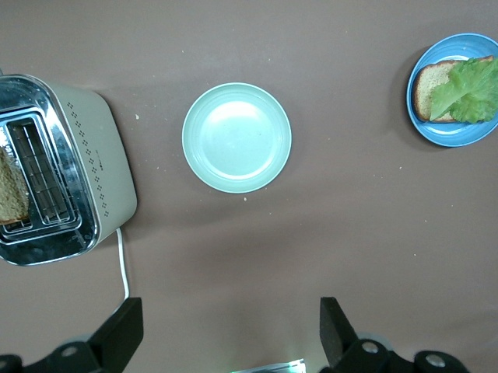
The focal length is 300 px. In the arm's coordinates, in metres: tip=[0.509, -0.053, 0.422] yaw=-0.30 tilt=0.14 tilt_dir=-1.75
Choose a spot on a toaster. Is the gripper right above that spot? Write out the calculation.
Toaster: at (59, 135)
Going straight down, the gripper lands at: (242, 172)
Gap right in the image ≈ -0.230 m
Gap up in the image ≈ 0.084 m
Image right, in the arm's axes = (cos(yaw), sin(yaw)) = (cos(-0.30), sin(-0.30)) = (0.955, -0.296)
Image up, in the arm's axes = (-sin(yaw), cos(yaw)) = (0.296, 0.955)
Move = gap right · image right + gap up · image up = -0.230 · (0.955, -0.296) + 0.084 · (0.296, 0.955) = (-0.195, 0.148) m
Goal = tip + move = (0.509, -0.053) + (-0.195, 0.148) = (0.314, 0.095) m
Distance to move = √((-0.195)² + 0.148²) = 0.245 m
Lined up (within 0.02 m)? 0.245 ≥ 0.02, so no
